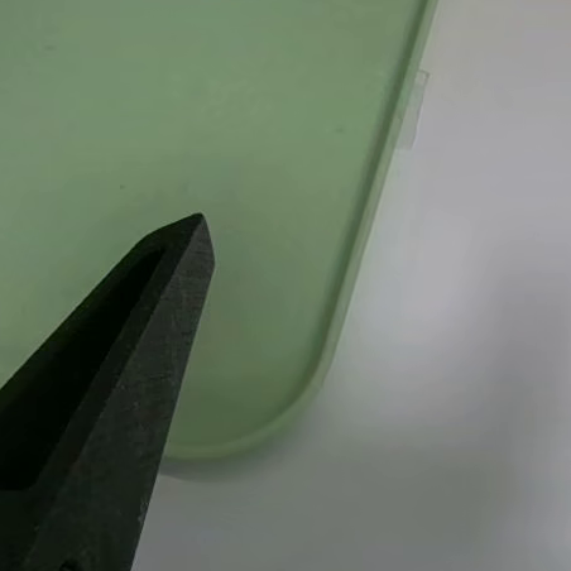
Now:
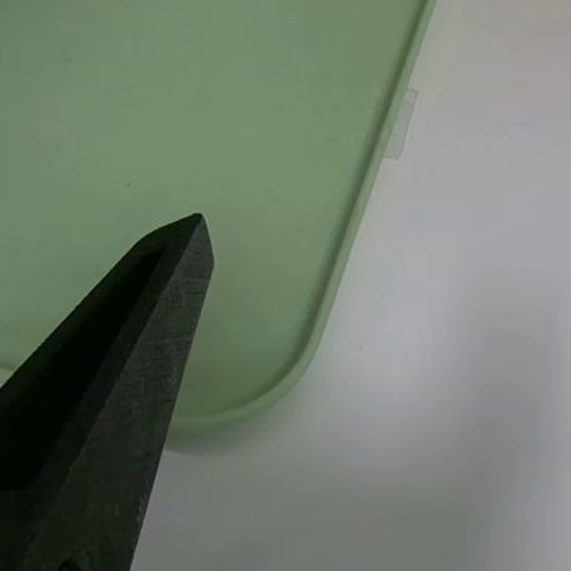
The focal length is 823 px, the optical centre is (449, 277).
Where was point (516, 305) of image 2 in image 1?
[540, 307]
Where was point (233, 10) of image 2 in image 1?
out of view
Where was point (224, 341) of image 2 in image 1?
[231, 358]
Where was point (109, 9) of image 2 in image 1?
out of view
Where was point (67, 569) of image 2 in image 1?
on the gripper
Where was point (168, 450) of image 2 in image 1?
[177, 478]
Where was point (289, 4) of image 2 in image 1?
out of view
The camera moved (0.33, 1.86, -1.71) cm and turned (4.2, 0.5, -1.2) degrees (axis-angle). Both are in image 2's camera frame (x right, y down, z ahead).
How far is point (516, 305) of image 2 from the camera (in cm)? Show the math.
Match in image 1: (540, 307)
Lens distortion: small
Corrected for the turn = (540, 307) rotated by (-4.2, -0.5, 1.2) degrees = (532, 369)
Parallax in y = 369 - 305 = 64 px
Pixels from centre = 369 - 277 = 92 px
Depth = (focal length * move down - pixels from centre * move ahead) / parallax = (823 * 1.86 - 92 * (-1.71)) / 64 = (1530.78 - (-157.32)) / 64 = 1688.1 / 64 = 26.4 cm
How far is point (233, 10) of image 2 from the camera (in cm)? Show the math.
Match in image 1: out of view, so can't triangulate
Depth by eye: about 29.7 cm
